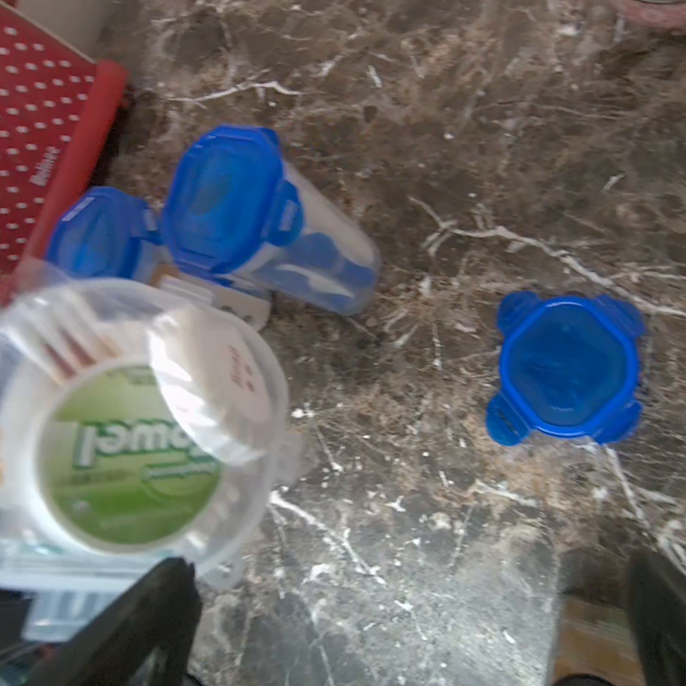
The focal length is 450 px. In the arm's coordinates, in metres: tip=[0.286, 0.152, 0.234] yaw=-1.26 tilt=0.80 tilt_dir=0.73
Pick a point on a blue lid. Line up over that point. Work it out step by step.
Blue lid: pixel (569, 353)
Where the gripper would land: (543, 490)
Offset right in the picture ≈ 0.024 m
Offset up in the picture ≈ 0.082 m
Picture right, in the arm's axes = (cos(yaw), sin(yaw)) = (cos(-1.26), sin(-1.26)) = (0.306, -0.952)
Picture up, in the arm's axes = (-sin(yaw), cos(yaw)) = (0.952, 0.306)
Move = offset right * picture right + offset up * picture up = 0.024 * (0.306, -0.952) + 0.082 * (0.952, 0.306) = (0.085, 0.002) m
New position = tip + move = (0.286, 0.152) + (0.085, 0.002) = (0.371, 0.154) m
Distance to move = sqrt(0.085^2 + 0.002^2) = 0.085 m
Lined up before moving (within 0.02 m)? 0.085 >= 0.02, so no
